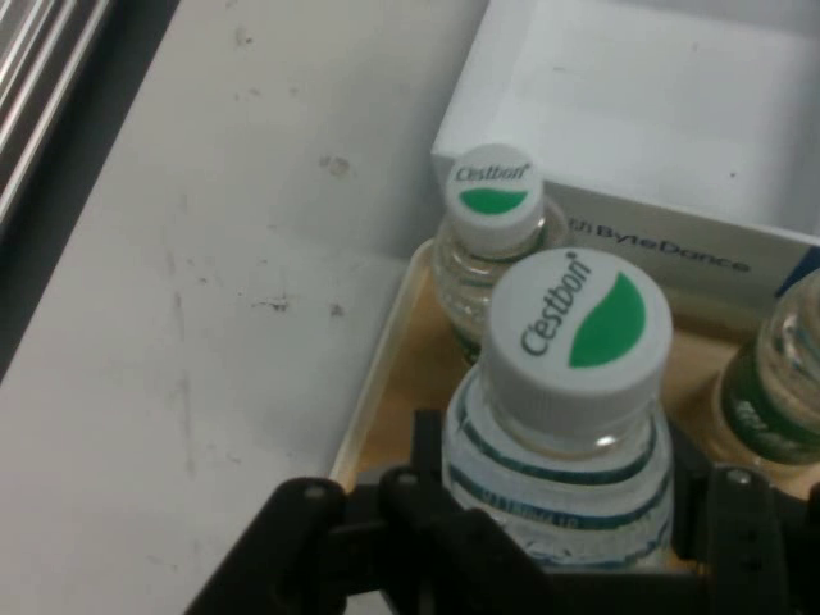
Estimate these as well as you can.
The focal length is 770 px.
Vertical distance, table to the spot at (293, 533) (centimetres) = 29.1
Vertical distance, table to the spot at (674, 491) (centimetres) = 25.0
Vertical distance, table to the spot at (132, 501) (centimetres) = 0.0
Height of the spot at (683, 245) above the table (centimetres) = 4.9
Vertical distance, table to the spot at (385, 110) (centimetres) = 0.0
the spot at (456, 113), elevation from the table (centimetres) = 6.1
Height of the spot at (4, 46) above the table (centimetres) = 1.7
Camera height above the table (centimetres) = 40.8
